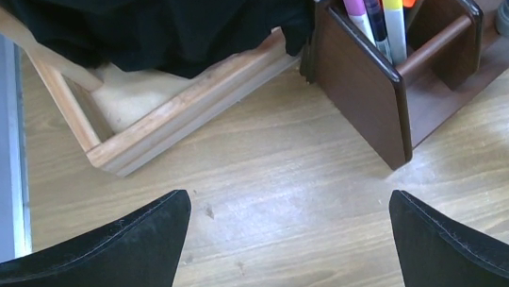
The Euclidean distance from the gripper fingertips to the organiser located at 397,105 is 6 in.
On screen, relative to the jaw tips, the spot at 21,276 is lower.
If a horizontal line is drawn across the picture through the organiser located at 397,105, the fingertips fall below it.
